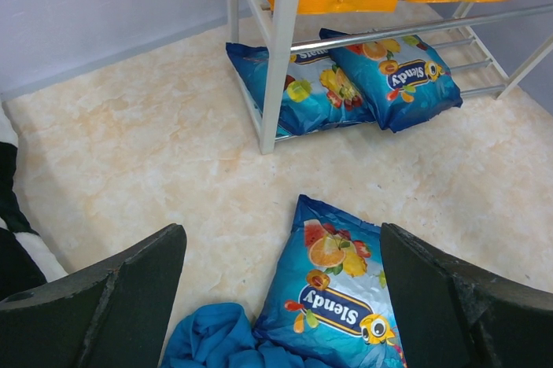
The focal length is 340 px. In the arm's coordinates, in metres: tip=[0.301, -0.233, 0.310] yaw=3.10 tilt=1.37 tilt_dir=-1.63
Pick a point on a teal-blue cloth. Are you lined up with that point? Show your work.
Teal-blue cloth: pixel (213, 349)
Spot straight below the gripper: (259, 318)
Offset right in the image ≈ -0.048 m
Offset up in the image ≈ -0.033 m
Image right, in the arm's axes = (cos(yaw), sin(yaw)) = (cos(3.10), sin(3.10)) = (-0.999, 0.042)
Image up, in the arm's axes = (-sin(yaw), cos(yaw)) = (-0.042, -0.999)
Move = offset right * image right + offset up * image up = -0.048 * (-0.999, 0.042) + (-0.033) * (-0.042, -0.999) = (0.049, 0.031) m
New position = tip + move = (0.301, -0.233) + (0.049, 0.031) = (0.350, -0.202) m
Length of the move = sqrt(0.049^2 + 0.031^2) = 0.058 m
Lined up (within 0.02 m)? 0.058 >= 0.02, so no
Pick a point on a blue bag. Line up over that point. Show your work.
Blue bag: pixel (396, 68)
Spot straight below the gripper: (259, 318)
Offset right in the image ≈ 0.180 m
Offset up in the image ≈ 0.331 m
Image right, in the arm's axes = (cos(yaw), sin(yaw)) = (cos(3.10), sin(3.10)) = (-0.999, 0.042)
Image up, in the arm's axes = (-sin(yaw), cos(yaw)) = (-0.042, -0.999)
Move = offset right * image right + offset up * image up = 0.180 * (-0.999, 0.042) + 0.331 * (-0.042, -0.999) = (-0.194, -0.323) m
New position = tip + move = (0.301, -0.233) + (-0.194, -0.323) = (0.107, -0.556) m
Length of the move = sqrt((-0.194)^2 + (-0.323)^2) = 0.377 m
Lined up to begin with (within 0.02 m)? 0.377 >= 0.02, so no
